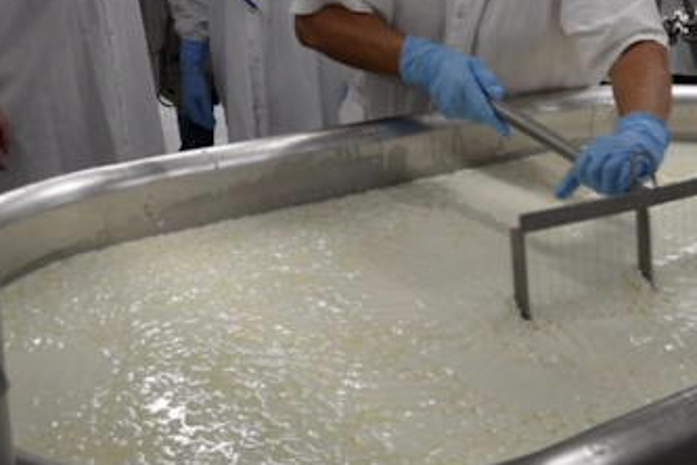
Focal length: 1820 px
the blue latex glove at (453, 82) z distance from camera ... 2.93 m
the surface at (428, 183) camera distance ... 2.99 m
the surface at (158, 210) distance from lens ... 2.70 m
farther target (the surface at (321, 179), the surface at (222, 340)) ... The surface at (321, 179)
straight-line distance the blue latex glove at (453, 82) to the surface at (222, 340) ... 0.65 m
